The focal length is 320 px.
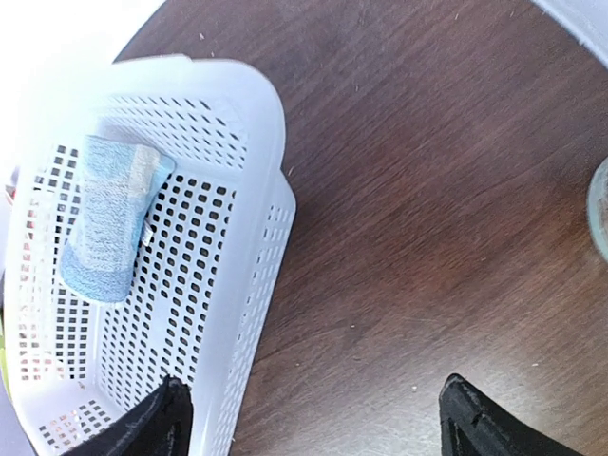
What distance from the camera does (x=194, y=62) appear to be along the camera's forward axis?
12.3 centimetres

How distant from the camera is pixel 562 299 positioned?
14.3cm

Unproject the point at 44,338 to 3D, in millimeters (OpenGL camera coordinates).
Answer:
(-267, -113, -234)

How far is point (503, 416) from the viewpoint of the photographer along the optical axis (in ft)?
0.198

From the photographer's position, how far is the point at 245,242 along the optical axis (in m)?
0.106

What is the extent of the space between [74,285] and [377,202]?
0.809 feet

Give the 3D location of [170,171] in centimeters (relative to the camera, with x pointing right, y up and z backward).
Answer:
(-11.4, 4.5, -24.6)

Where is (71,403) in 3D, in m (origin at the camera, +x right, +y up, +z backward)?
(-0.254, -0.190, -0.243)

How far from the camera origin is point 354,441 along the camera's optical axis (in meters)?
0.182

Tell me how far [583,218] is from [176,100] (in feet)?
0.766

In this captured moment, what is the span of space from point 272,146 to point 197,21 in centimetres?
27.8

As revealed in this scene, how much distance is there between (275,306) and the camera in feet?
0.699

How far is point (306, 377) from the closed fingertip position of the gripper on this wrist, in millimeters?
117

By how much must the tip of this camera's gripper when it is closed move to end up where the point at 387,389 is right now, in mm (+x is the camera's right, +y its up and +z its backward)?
(47, -47, -87)

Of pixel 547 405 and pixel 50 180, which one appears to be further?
pixel 50 180

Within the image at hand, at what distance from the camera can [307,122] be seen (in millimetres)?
217

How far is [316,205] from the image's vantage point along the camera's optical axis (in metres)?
0.208

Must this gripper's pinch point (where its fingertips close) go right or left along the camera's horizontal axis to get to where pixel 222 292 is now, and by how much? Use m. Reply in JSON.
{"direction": "left", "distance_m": 0.032}

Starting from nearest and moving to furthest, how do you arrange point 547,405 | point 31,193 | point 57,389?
point 547,405, point 31,193, point 57,389

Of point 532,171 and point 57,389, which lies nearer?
point 532,171

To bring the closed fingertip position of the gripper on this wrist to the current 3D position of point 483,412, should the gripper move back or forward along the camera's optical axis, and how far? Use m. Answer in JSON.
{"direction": "back", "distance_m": 0.027}

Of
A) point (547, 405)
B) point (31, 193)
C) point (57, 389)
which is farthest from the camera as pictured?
point (57, 389)

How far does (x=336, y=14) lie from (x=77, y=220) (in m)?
0.271

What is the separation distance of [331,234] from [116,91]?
0.158 meters

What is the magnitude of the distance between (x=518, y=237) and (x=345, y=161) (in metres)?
0.117

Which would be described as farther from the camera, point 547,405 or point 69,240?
point 69,240

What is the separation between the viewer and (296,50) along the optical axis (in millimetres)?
226
